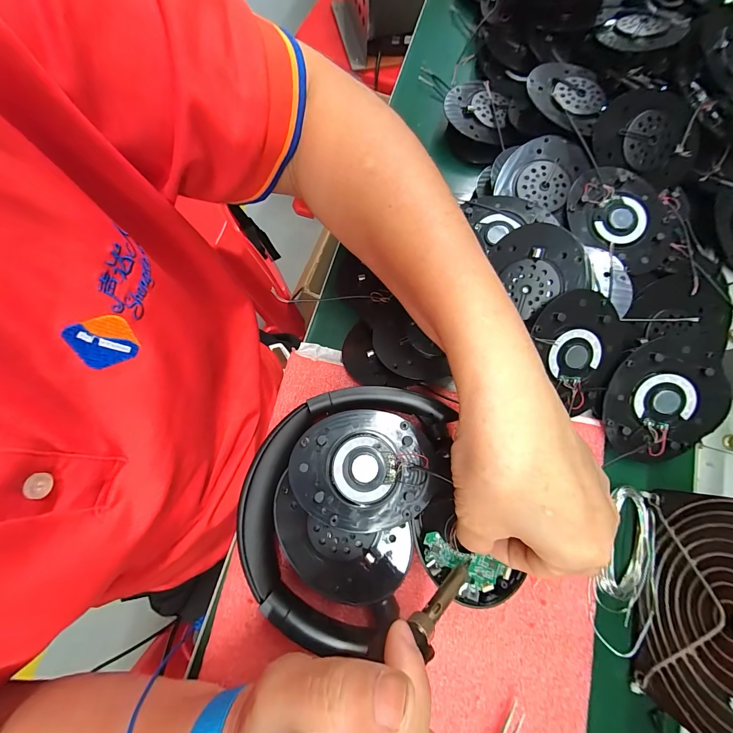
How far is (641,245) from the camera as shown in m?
0.259

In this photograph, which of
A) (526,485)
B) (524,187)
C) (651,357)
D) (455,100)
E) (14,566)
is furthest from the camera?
(455,100)

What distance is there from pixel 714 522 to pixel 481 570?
0.130 meters

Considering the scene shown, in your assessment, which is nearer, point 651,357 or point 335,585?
point 335,585

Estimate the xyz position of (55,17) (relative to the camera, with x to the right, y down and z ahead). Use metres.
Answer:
(-0.108, -0.121, 0.119)

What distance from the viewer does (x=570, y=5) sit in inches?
11.79

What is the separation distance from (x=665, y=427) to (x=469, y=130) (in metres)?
0.276

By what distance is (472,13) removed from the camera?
346 mm

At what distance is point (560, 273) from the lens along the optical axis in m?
0.233

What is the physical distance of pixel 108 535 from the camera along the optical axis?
198mm

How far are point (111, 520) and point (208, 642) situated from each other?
0.321ft

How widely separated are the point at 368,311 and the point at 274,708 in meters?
0.217

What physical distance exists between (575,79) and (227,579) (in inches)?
18.04

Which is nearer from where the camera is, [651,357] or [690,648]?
[690,648]

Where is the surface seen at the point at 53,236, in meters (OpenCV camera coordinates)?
(-0.128, -0.053, 0.141)

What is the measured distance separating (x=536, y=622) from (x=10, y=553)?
0.289 metres

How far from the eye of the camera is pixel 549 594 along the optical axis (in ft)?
0.721

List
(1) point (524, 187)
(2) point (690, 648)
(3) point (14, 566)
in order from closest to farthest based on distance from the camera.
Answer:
(3) point (14, 566) → (2) point (690, 648) → (1) point (524, 187)

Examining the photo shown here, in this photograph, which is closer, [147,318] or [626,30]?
[147,318]

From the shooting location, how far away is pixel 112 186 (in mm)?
159

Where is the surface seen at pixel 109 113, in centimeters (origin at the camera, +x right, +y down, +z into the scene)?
(-10.7, -10.5, 14.3)

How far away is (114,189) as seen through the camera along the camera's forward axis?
16.0 cm

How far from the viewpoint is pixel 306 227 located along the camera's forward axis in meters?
1.123
